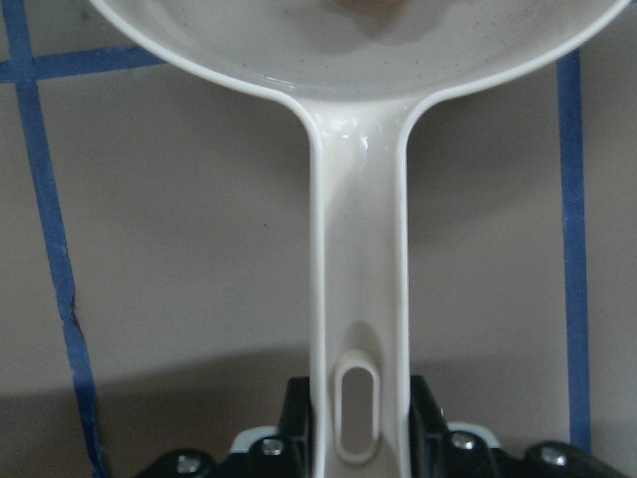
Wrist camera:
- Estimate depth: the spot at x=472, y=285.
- around 8.5 inches
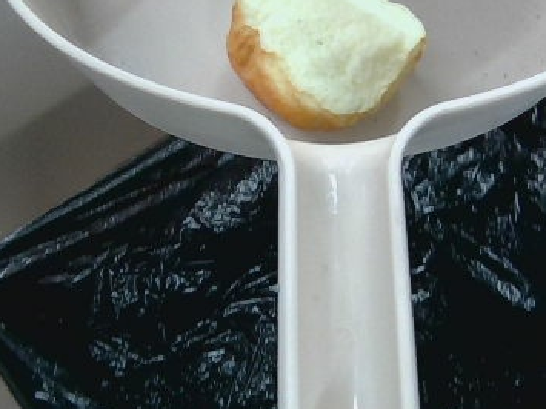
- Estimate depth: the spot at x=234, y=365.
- around 14.1 inches
